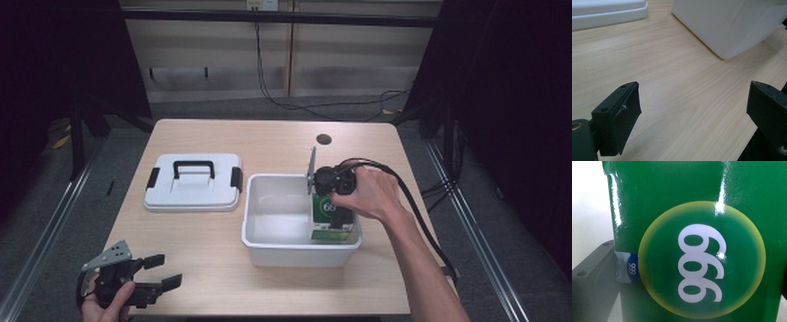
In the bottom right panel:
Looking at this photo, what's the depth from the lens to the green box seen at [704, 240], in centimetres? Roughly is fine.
Its depth is about 7 cm.
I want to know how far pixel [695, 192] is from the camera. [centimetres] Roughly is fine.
The camera is 7 cm from pixel [695, 192].
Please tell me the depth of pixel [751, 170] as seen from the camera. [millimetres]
I'd say 65 mm.
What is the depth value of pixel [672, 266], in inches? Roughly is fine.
Roughly 3 in.
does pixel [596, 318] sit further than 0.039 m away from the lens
yes
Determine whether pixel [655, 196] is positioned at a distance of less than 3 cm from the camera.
no
